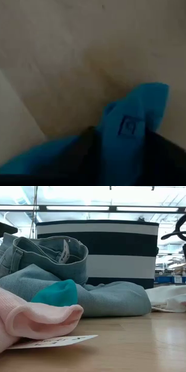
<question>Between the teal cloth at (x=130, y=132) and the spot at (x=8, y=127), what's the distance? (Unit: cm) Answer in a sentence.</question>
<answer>The distance is about 8.1 cm.</answer>
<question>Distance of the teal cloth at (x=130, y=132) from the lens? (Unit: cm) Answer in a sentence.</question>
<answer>Its depth is about 9.3 cm.</answer>
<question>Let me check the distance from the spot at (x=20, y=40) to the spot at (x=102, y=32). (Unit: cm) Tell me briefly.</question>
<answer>Just about 4.9 cm.</answer>
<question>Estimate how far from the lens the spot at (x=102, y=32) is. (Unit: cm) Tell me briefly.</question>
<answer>Roughly 11.7 cm from the viewpoint.</answer>
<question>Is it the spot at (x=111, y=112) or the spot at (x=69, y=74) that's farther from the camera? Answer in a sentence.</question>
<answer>That's the spot at (x=69, y=74).</answer>
